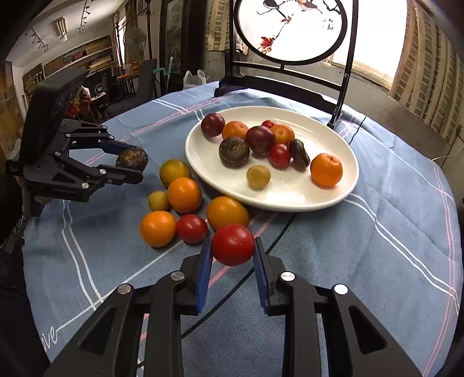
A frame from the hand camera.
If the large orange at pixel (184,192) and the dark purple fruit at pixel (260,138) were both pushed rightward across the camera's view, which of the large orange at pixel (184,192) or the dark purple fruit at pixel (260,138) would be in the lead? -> the dark purple fruit
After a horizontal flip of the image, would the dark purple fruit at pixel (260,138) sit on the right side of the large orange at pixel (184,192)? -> no
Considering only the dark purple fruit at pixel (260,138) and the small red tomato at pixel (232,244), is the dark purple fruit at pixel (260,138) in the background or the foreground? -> the background
